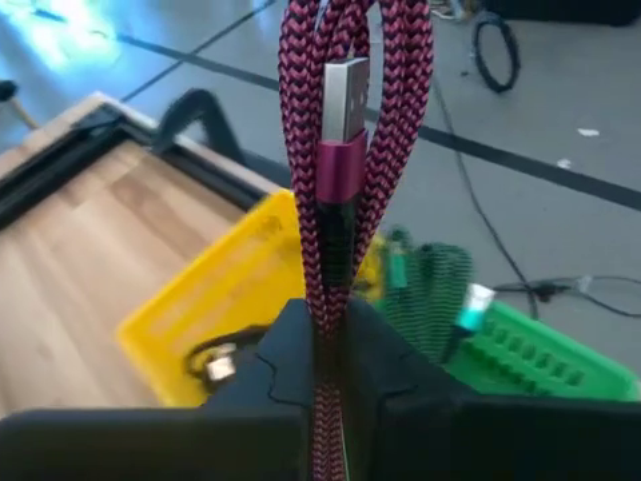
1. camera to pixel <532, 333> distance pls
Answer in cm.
Roughly 21.9 centimeters
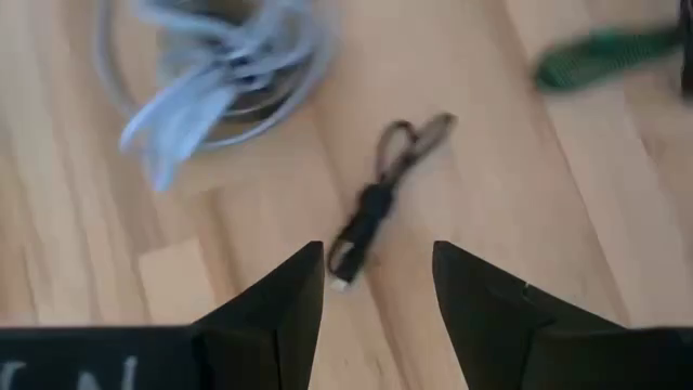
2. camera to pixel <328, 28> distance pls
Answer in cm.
Roughly 21.9 centimeters
